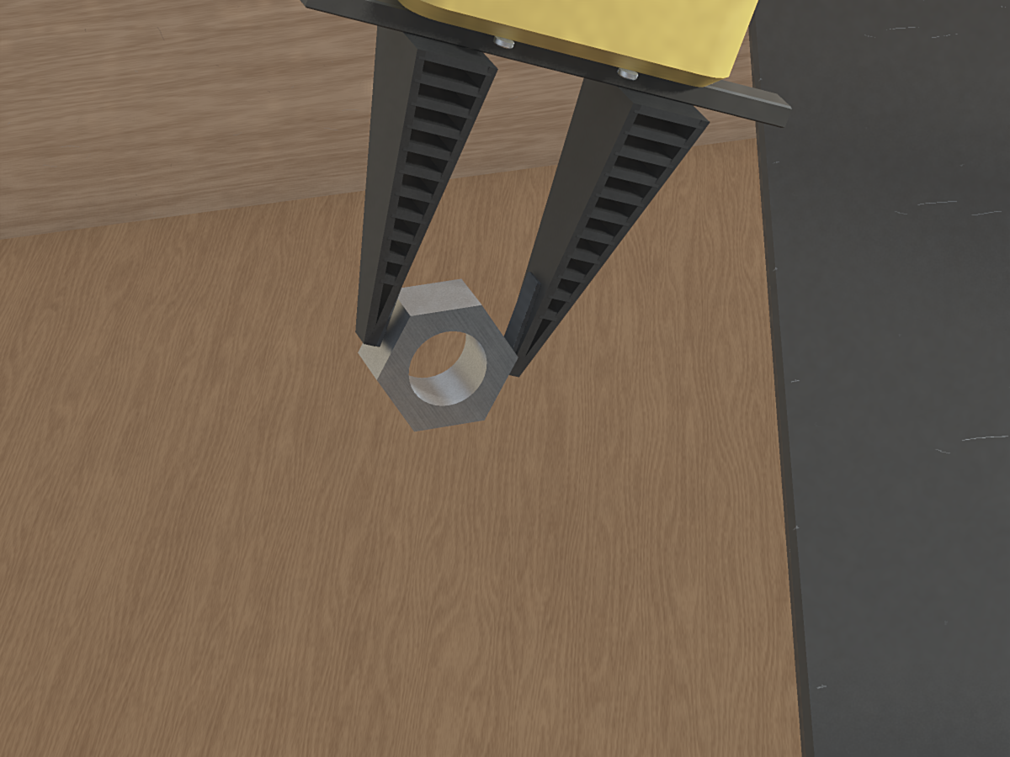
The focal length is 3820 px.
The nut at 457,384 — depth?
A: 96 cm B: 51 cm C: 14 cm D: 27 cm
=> A: 96 cm
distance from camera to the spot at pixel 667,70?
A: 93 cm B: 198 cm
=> A: 93 cm
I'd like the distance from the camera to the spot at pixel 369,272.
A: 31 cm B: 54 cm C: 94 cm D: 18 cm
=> C: 94 cm
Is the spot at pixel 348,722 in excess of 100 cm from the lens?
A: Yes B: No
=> A: Yes
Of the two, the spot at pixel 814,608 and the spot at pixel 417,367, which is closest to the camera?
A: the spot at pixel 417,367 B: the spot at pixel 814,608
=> B: the spot at pixel 814,608
